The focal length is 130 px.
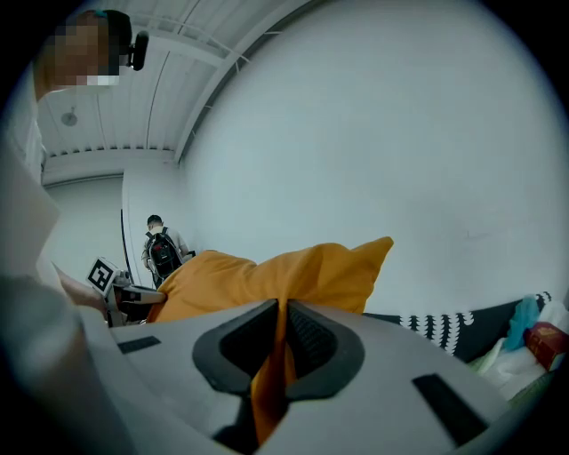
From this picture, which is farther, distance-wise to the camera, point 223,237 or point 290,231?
point 223,237

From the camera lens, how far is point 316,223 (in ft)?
1.728

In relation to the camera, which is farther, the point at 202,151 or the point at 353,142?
the point at 202,151

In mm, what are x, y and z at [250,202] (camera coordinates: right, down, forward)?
(-197, -154, 750)

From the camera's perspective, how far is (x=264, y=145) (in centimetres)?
63.9

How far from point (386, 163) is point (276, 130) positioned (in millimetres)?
514

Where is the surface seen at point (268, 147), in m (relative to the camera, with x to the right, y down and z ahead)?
(-0.081, -0.418, 0.623)

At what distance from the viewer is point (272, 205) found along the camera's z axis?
2.141 ft

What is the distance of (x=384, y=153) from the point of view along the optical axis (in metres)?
0.342

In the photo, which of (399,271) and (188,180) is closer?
(399,271)

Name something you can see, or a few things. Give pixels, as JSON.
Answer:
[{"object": "backpack", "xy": [161, 250]}, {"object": "pillow", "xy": [275, 272]}]

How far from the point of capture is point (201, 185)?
118.0 cm

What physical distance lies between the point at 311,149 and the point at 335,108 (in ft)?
0.639

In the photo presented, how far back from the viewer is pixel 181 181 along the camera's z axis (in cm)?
152.9

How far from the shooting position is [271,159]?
622mm

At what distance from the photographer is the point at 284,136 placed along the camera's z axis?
0.563 meters

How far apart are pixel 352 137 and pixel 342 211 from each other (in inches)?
10.64

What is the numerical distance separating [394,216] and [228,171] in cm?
95.7
